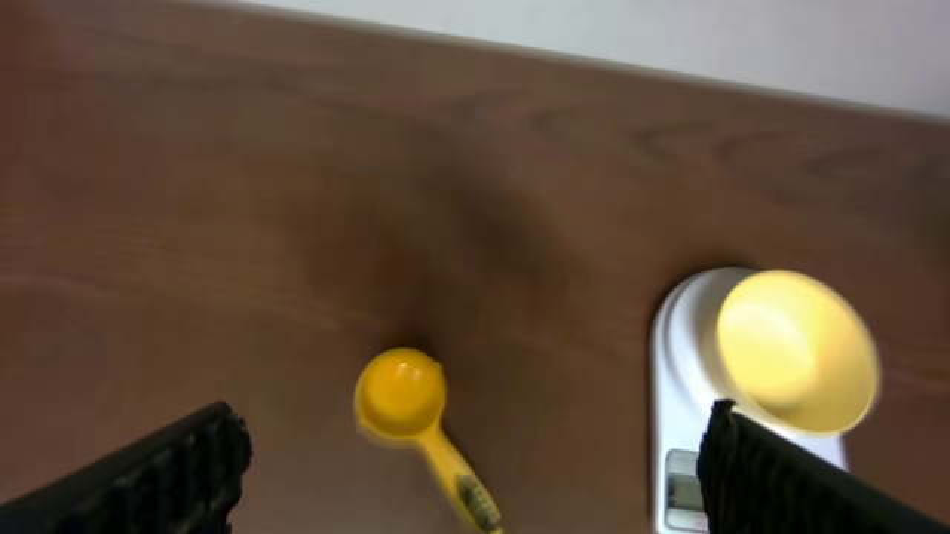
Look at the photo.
Quick one: fingertip distance to the scale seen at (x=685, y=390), in centimeters? about 33.3 cm
In the left-right direction, how far is the yellow scoop seen at (x=401, y=386) from the fingers, in centimeters? left 5.8 cm
How much approach distance remains between the fingertips and the yellow scoop seen at (x=401, y=386), in centimeters? about 22.0 cm
